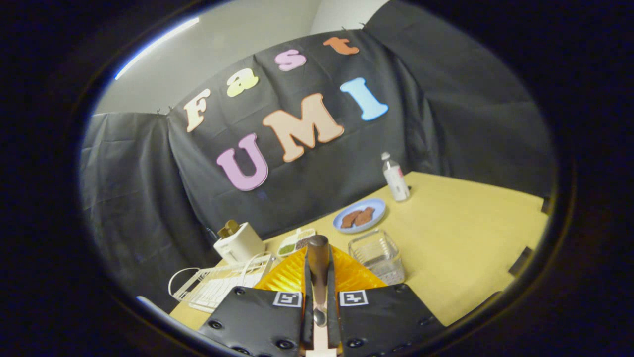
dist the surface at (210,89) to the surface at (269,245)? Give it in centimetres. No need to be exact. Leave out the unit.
123
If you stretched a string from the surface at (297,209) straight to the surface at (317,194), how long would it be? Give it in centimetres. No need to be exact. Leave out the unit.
15
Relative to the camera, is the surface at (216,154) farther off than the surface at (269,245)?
Yes
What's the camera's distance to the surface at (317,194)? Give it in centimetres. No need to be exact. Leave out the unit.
86
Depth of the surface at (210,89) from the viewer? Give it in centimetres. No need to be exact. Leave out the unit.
75
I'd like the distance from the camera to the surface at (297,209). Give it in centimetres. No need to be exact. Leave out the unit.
88
